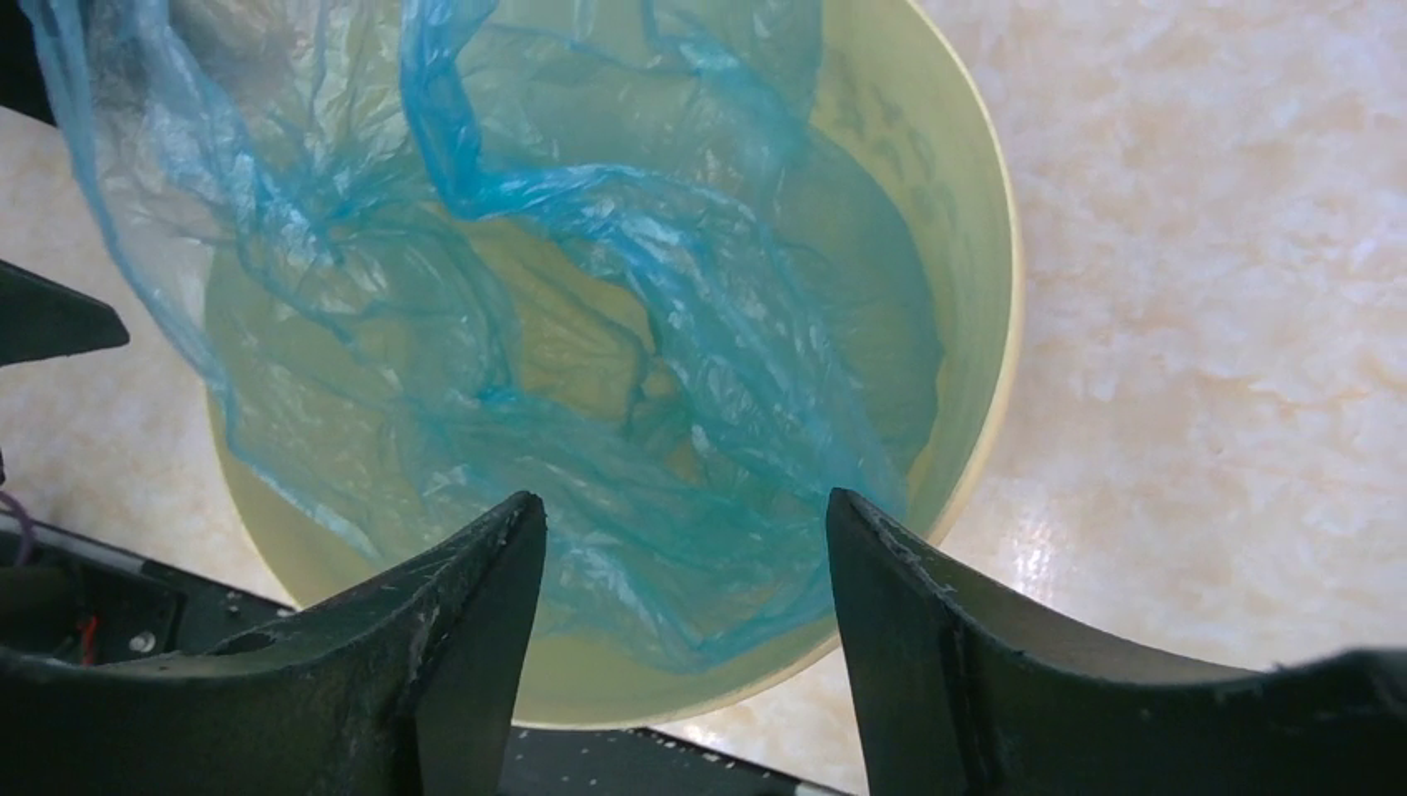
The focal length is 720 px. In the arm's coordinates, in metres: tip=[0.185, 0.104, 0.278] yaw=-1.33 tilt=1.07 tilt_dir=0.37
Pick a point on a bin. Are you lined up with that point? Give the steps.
Bin: pixel (983, 249)
Spot straight below the gripper: (801, 525)
Gap right in the picture ≈ 0.068 m
Gap up in the picture ≈ 0.065 m
Picture right, in the arm's axes = (cos(yaw), sin(yaw)) = (cos(-1.33), sin(-1.33)) = (0.238, -0.971)
Picture up, in the arm's axes = (-sin(yaw), cos(yaw)) = (0.971, 0.238)
Move = gap right · picture right + gap up · picture up = 0.068 · (0.238, -0.971) + 0.065 · (0.971, 0.238) = (0.079, -0.051) m
New position = tip + move = (0.185, 0.104) + (0.079, -0.051) = (0.264, 0.053) m
Distance to move = √(0.079² + (-0.051)²) = 0.094 m
Lined up (within 0.02 m)? 0.094 ≥ 0.02, so no
